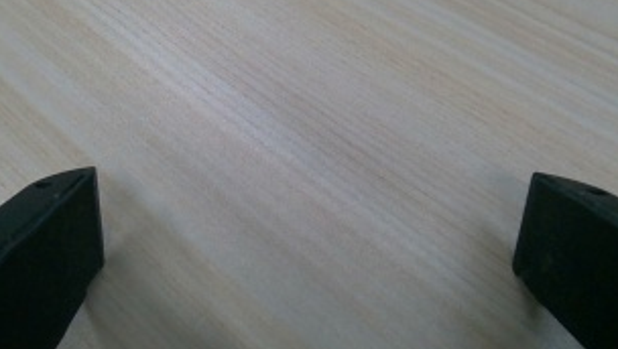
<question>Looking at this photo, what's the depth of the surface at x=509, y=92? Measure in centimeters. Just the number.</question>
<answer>12.8</answer>
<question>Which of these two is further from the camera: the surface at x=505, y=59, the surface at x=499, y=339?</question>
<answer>surface at x=505, y=59</answer>
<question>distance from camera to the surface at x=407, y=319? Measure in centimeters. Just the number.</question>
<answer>10.0</answer>
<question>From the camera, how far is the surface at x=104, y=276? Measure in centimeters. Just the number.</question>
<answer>9.8</answer>
